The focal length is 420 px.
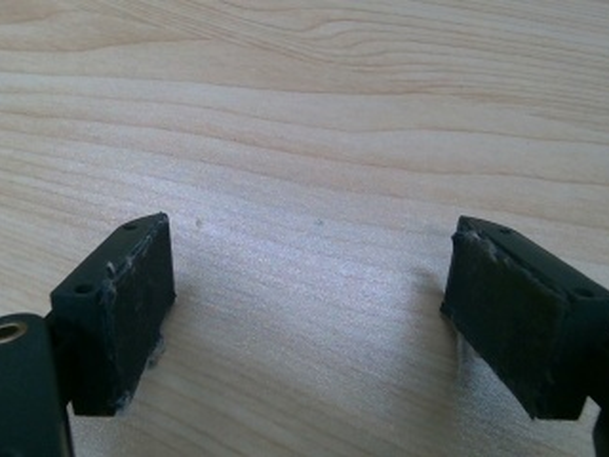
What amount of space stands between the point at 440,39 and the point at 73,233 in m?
0.141

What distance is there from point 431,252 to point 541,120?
2.52 inches

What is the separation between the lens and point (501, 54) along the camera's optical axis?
0.152 meters

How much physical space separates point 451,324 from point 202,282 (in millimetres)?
64

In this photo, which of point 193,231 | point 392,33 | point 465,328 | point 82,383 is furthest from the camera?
point 392,33

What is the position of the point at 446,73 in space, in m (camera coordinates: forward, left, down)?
(0.146, -0.049, -0.054)

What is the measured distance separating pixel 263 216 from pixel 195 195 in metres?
0.021

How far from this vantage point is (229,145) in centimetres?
12.6

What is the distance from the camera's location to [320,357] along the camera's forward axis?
99mm

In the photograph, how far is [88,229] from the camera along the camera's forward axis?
110 mm

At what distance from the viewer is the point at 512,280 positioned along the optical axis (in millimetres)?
73

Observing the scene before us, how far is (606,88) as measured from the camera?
147 mm

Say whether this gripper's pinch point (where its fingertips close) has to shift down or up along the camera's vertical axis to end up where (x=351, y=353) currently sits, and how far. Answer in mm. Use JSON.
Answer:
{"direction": "down", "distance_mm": 23}

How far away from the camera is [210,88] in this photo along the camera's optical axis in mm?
137

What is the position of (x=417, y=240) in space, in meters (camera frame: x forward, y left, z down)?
(0.115, -0.031, 0.003)

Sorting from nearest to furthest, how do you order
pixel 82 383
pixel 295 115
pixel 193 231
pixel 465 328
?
pixel 82 383
pixel 465 328
pixel 193 231
pixel 295 115

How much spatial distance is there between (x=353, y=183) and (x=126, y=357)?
79mm

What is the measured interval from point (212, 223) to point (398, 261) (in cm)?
5.2

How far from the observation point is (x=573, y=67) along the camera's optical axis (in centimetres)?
15.1

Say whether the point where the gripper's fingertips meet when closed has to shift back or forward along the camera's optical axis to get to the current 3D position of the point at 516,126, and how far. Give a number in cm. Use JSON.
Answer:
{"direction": "forward", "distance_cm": 2.4}

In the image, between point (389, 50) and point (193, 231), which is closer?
point (193, 231)

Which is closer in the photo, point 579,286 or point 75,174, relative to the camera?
point 579,286

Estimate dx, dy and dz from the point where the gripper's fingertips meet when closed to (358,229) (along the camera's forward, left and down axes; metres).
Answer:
(0.003, -0.014, -0.006)

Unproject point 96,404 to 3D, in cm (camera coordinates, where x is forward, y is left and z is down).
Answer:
(6.4, 3.4, 2.9)

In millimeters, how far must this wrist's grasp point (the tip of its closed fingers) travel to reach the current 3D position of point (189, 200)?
37

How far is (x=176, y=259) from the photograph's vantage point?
0.355 ft

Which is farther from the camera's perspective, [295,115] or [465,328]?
[295,115]
